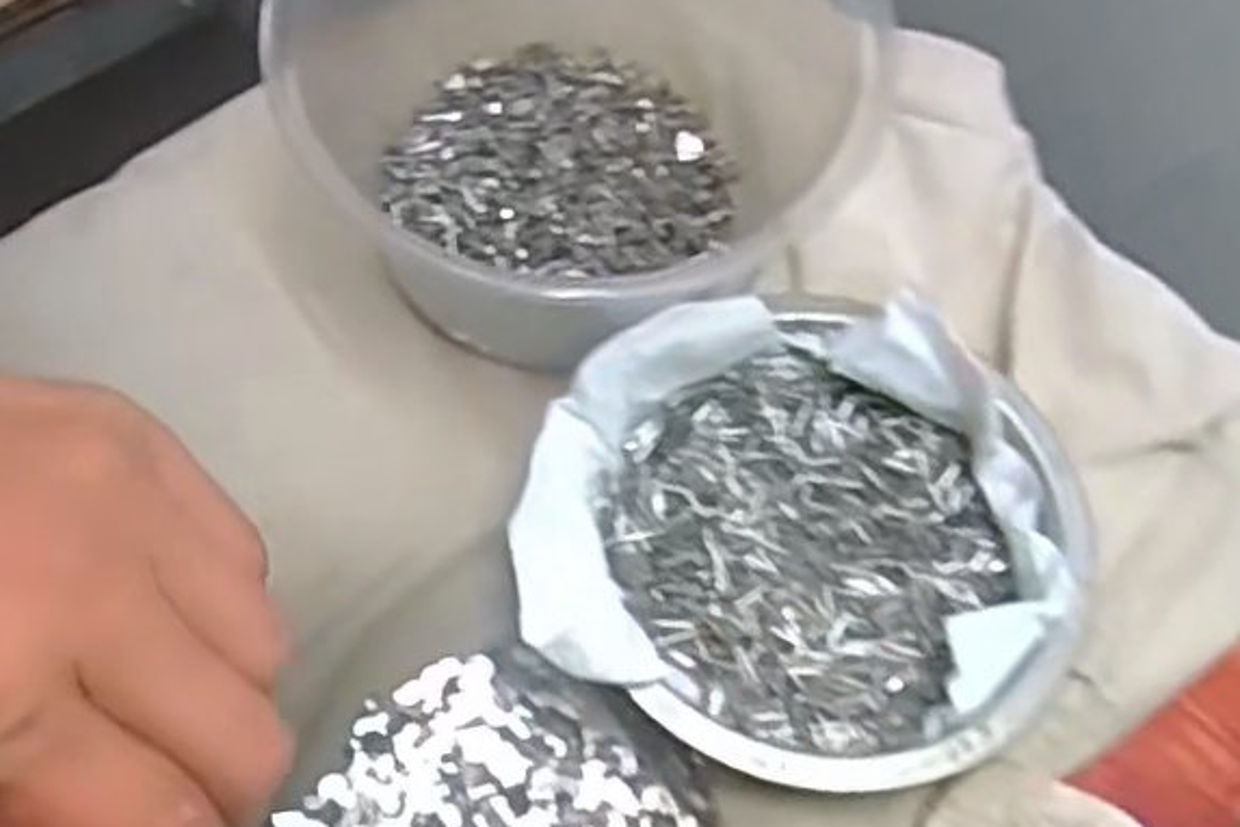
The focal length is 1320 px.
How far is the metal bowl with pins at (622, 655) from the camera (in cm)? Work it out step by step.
Edges: (507, 542), (1091, 542)
Actual span ≈ 13.8 cm
Apparent span = 1091 − 507 = 584 px
Distance = focal length × actual span / apparent span = 1320 × 13.8 / 584 = 31.2 cm
